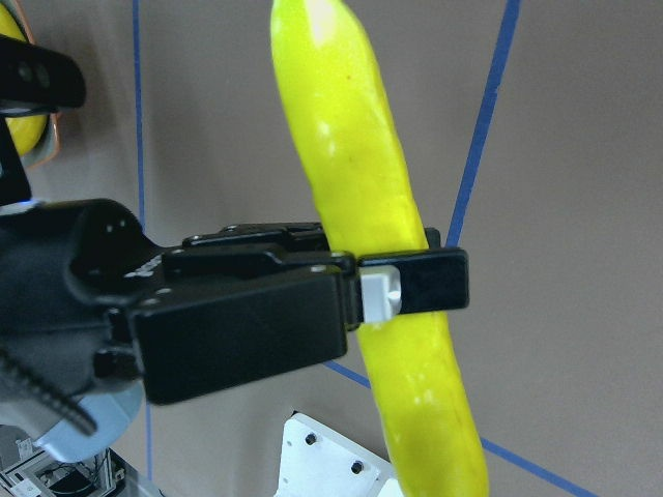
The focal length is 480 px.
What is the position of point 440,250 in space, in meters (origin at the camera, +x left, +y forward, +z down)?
(-0.036, 0.159, 0.001)

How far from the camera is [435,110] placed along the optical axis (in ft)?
1.209

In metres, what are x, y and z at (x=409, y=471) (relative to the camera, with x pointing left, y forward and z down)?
(-0.030, 0.185, 0.087)

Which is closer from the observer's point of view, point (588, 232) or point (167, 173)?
point (588, 232)

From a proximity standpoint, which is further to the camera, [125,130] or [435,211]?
[125,130]

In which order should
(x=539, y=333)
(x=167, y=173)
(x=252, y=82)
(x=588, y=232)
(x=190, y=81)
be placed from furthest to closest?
(x=167, y=173) > (x=190, y=81) > (x=252, y=82) > (x=539, y=333) > (x=588, y=232)

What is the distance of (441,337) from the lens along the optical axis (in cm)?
17.6

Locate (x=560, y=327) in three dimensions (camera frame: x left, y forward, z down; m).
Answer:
(-0.173, 0.361, 0.061)

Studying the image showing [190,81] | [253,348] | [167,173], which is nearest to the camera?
[253,348]

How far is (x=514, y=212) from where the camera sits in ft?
1.173

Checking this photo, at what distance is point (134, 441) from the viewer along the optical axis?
2.603 feet

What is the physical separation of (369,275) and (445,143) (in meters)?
0.247

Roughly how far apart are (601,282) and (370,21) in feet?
0.859

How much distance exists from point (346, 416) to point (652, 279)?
0.318m

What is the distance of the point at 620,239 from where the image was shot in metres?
0.324

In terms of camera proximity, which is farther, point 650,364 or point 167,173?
point 167,173

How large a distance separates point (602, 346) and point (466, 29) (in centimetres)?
25.0

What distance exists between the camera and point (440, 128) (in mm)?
370

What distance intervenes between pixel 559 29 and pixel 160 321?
12.29 inches

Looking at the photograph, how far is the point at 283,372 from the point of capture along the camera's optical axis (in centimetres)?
13.6

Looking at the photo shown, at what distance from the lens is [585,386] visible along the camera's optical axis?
1.192 feet

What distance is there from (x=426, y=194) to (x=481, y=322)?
0.380 feet

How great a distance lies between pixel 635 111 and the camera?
11.79 inches
